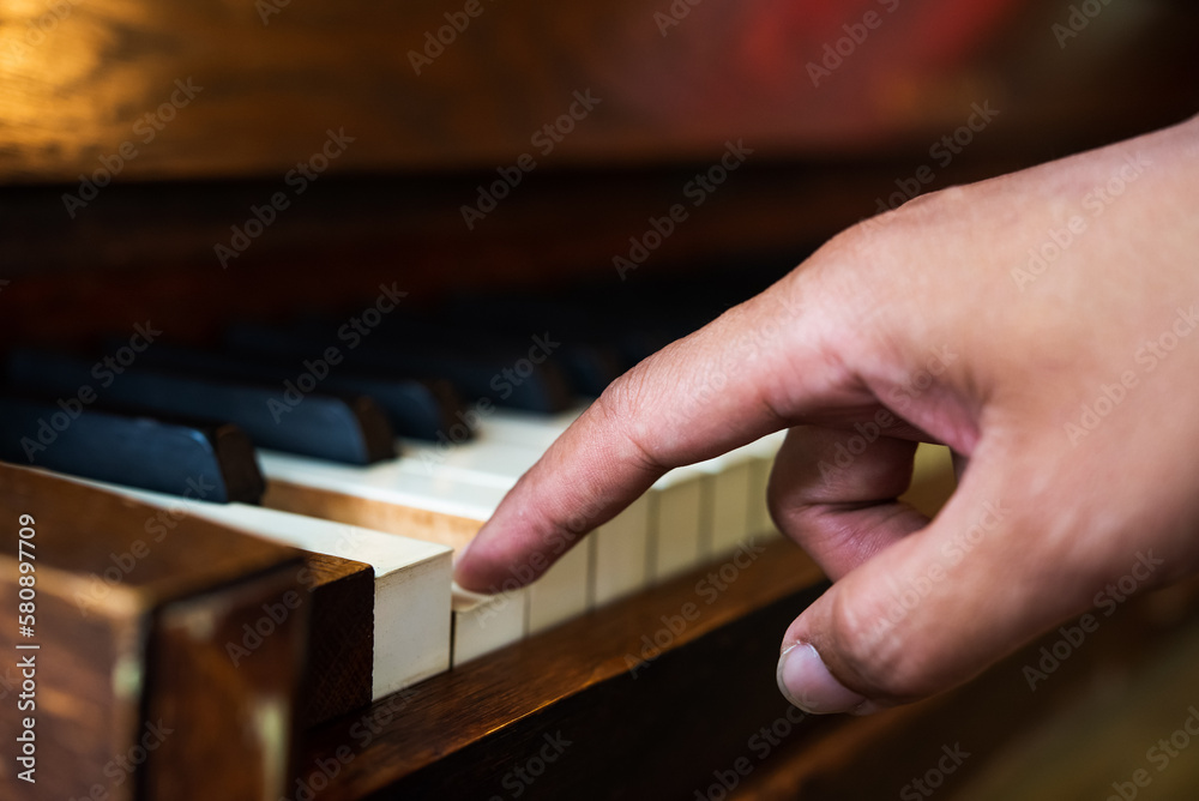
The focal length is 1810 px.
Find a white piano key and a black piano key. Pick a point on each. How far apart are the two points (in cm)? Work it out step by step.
White piano key: at (391, 565), depth ≈ 28.4 cm
Black piano key: at (429, 360), depth ≈ 42.9 cm
Gap in the image plane ≈ 3.6 cm
Depth gap = 42.9 - 28.4 = 14.5 cm
Distance = √(gap in the image plane² + depth gap²) = √(3.6² + 14.5²) = 14.9 cm
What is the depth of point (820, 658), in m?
0.260
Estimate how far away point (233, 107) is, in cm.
38.2
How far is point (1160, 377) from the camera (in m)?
0.242
